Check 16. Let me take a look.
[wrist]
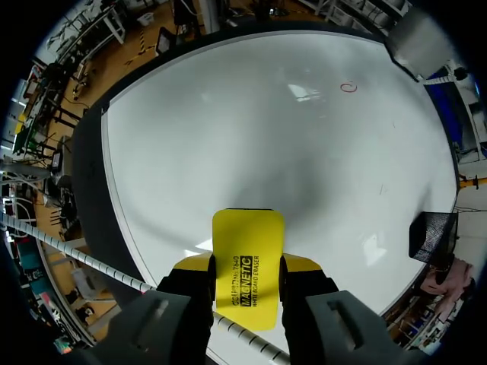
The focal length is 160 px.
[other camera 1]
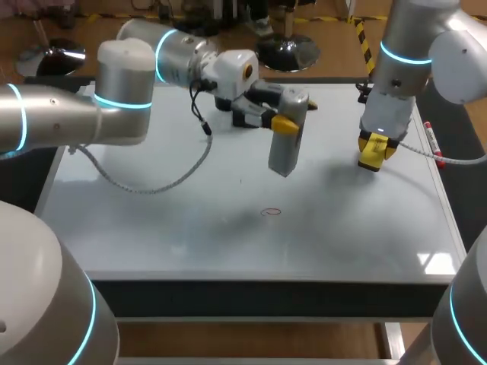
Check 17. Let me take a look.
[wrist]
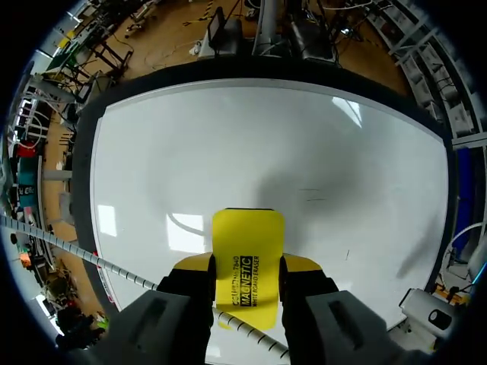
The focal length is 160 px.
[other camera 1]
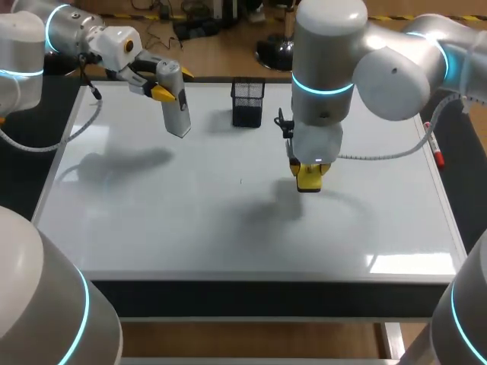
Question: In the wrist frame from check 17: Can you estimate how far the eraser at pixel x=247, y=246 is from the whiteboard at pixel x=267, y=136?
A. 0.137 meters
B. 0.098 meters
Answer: A.

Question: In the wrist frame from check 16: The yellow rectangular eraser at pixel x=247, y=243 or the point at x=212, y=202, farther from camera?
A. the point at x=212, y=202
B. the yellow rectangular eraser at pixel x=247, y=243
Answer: A.

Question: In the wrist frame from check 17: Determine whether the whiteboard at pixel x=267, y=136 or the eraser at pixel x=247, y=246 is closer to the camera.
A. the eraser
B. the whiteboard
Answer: A.

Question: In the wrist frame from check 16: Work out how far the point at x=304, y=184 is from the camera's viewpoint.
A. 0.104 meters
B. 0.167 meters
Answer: B.

